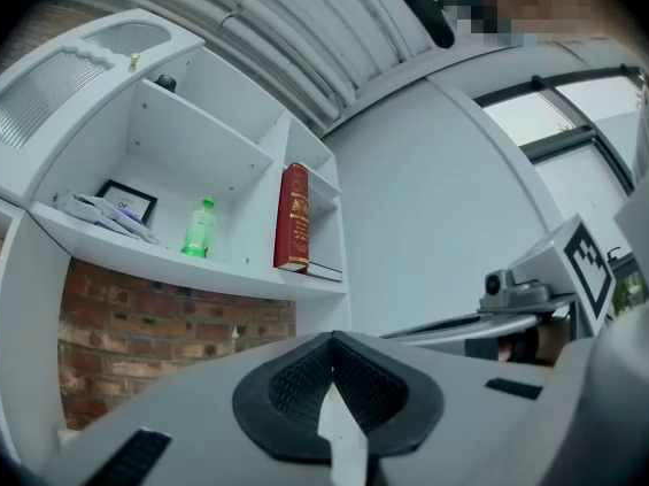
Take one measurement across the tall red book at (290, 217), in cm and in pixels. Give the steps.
Real size ≈ 7.0 cm
Opposite edges: (277, 217), (308, 217)
Size in pixels = 308 - 277 = 31 px
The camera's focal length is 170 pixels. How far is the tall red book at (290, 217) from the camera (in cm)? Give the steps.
Depth = focal length · real size / size in pixels = 170 · 7.0 / 31 = 38.4 cm
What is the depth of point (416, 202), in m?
0.79
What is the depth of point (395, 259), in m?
0.79
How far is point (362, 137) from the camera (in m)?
1.17
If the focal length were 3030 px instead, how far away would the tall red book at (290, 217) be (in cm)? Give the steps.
Depth = focal length · real size / size in pixels = 3030 · 7.0 / 31 = 684.2 cm
